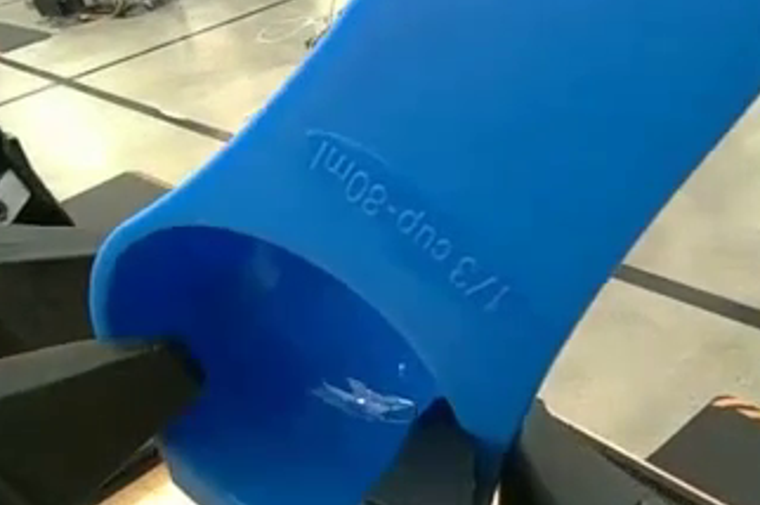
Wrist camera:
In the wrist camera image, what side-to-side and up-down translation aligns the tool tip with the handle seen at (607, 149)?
right 1.3 cm, then up 4.1 cm
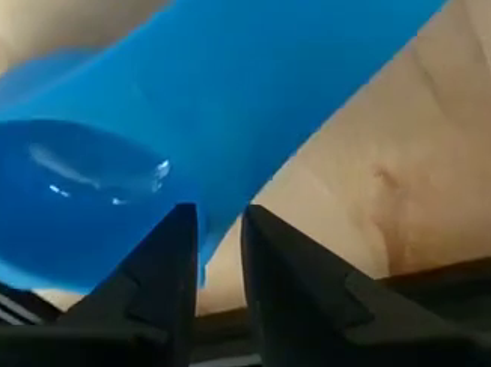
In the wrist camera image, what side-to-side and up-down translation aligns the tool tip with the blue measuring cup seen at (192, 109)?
left 0.7 cm, then up 2.7 cm
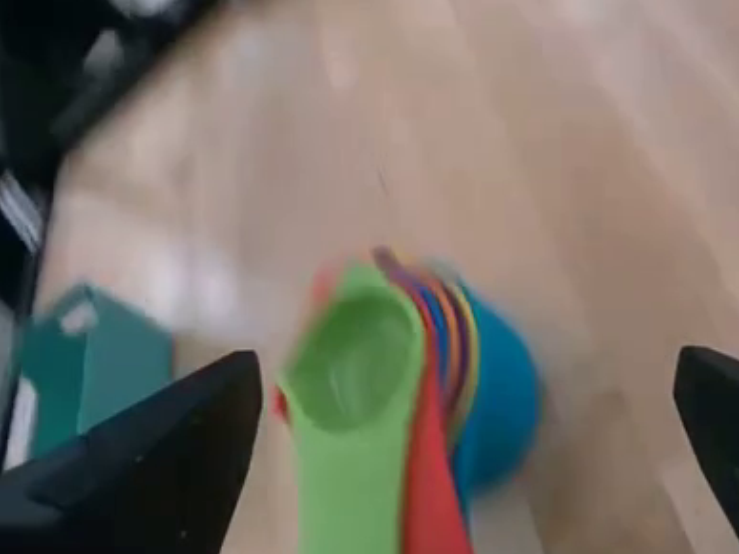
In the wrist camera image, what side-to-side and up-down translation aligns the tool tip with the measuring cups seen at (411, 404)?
left 1.2 cm, then down 4.2 cm
